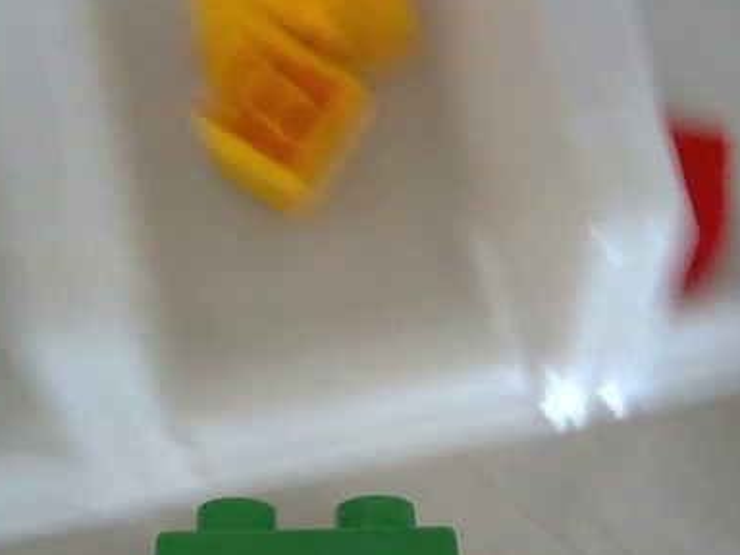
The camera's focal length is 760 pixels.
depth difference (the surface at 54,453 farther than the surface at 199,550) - 3.8 inches
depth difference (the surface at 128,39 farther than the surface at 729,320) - 1.4 inches
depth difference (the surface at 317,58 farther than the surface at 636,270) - 1.1 inches
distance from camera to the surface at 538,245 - 7.6 inches
